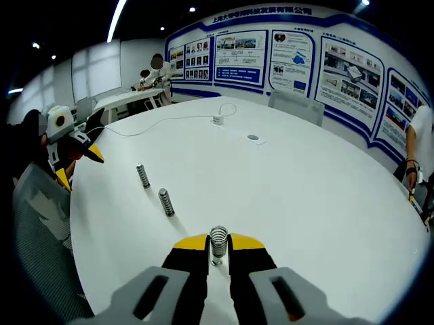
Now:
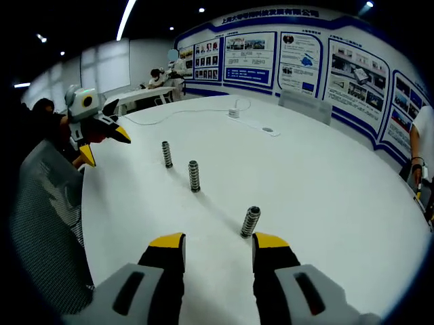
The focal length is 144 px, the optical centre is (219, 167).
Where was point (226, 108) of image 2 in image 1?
[211, 114]
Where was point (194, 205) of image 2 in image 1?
[168, 230]
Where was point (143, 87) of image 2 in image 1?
[133, 89]
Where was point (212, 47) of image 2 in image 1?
[203, 47]
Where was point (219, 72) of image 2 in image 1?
[209, 71]
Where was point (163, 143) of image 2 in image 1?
[138, 166]
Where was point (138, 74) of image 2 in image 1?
[129, 75]
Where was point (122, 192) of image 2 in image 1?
[104, 214]
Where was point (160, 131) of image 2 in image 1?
[143, 142]
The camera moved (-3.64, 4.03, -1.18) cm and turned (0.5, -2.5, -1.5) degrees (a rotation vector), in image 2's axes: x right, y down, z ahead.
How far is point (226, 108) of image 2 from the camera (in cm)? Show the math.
In image 1: (211, 114)
Lens distortion: small
Without the rotation = (211, 114) rotated by (-0.5, 2.5, 1.5) degrees = (219, 115)
Parallax in x = 219 - 226 = -7 px, too small to triangulate
Estimated depth ≈ 71.5 cm
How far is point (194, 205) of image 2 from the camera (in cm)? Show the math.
In image 1: (168, 230)
Lens distortion: too large to triangulate
Estimated depth ≈ 21.9 cm
